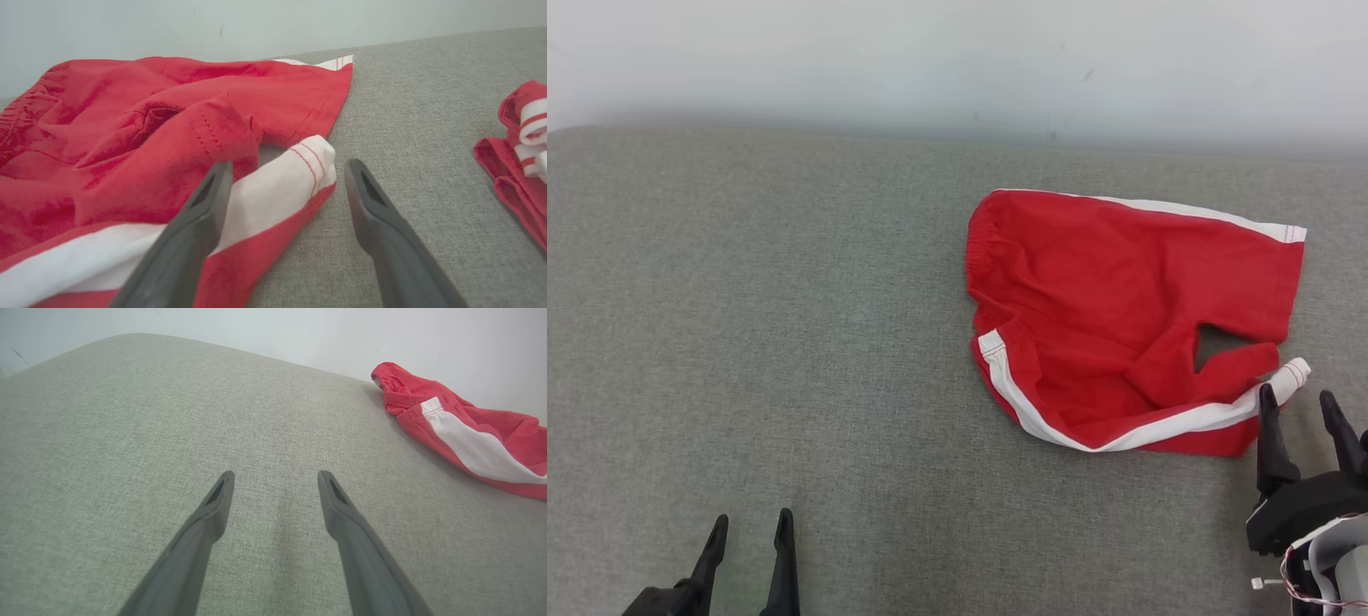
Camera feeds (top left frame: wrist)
The camera is separated from pixel (313,247) by 13.6 centimetres.
Given pixel (446,226) and pixel (363,123), the farther one from the lens is pixel (363,123).
Between pixel (170,260) and pixel (244,188), the lens is nearest to pixel (170,260).
Relative to the camera, pixel (155,50) sits at a depth of 49.6 centimetres.
